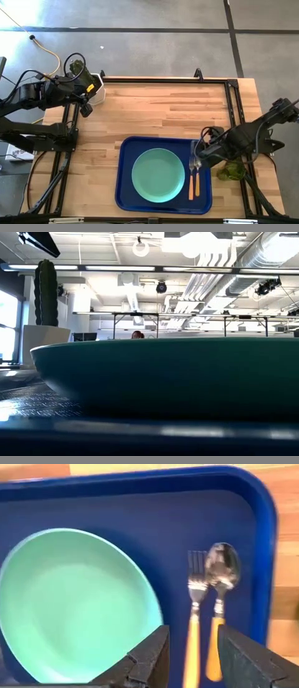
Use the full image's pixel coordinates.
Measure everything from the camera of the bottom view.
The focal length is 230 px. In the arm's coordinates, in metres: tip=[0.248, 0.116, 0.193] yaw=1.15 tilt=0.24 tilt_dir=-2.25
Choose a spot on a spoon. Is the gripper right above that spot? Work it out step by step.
Spoon: at (218, 601)
Where the gripper would land: (218, 565)
Error right in the image ≈ 0.002 m
Error up in the image ≈ -0.048 m
Image right, in the arm's axes = (cos(yaw), sin(yaw)) = (cos(1.15), sin(1.15)) = (0.408, 0.913)
Image up, in the arm's axes = (-sin(yaw), cos(yaw)) = (-0.913, 0.408)
Move = error right × image right + error up × image up = 0.002 × (0.408, 0.913) + (-0.048) × (-0.913, 0.408) = (0.045, -0.018) m
Goal = tip + move = (0.248, 0.116) + (0.045, -0.018) = (0.293, 0.098) m
Length of the move = √(0.045² + (-0.018)²) = 0.048 m
Lined up (within 0.02 m)? 0.048 ≥ 0.02, so no
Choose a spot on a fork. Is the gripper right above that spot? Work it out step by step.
Fork: at (192, 631)
Where the gripper would land: (218, 565)
Error right in the image ≈ -0.030 m
Error up in the image ≈ -0.094 m
Image right, in the arm's axes = (cos(yaw), sin(yaw)) = (cos(1.15), sin(1.15)) = (0.408, 0.913)
Image up, in the arm's axes = (-sin(yaw), cos(yaw)) = (-0.913, 0.408)
Move = error right × image right + error up × image up = -0.030 × (0.408, 0.913) + (-0.094) × (-0.913, 0.408) = (0.074, -0.066) m
Goal = tip + move = (0.248, 0.116) + (0.074, -0.066) = (0.322, 0.050) m
Length of the move = √(0.074² + (-0.066)²) = 0.099 m
Lined up (within 0.02 m)? 0.099 ≥ 0.02, so no
